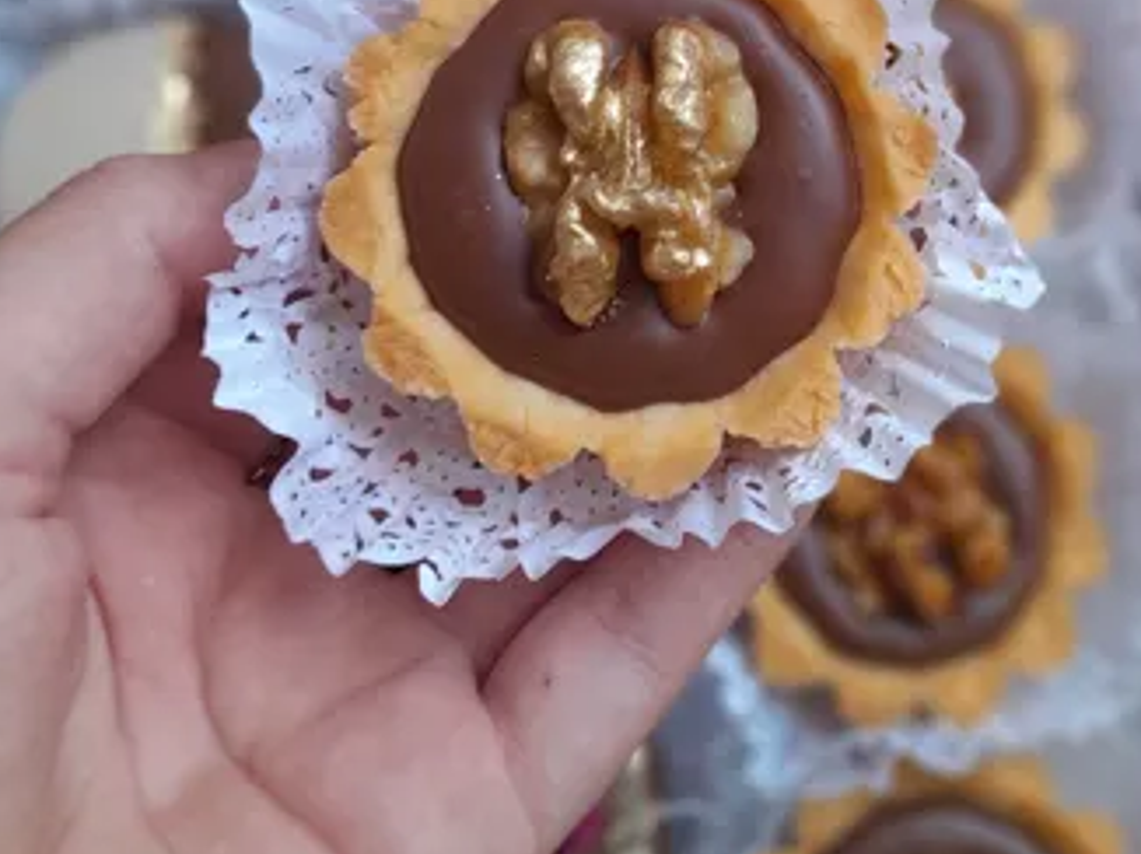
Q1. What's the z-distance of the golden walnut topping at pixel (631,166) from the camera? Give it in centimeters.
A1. 24.1 centimetres

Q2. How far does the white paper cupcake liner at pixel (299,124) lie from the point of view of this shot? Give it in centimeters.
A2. 25.7 centimetres

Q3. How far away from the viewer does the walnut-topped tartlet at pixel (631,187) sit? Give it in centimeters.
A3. 24.0 centimetres

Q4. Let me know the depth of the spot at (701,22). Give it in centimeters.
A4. 24.6 centimetres

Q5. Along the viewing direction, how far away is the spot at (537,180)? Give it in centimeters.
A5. 24.2 centimetres

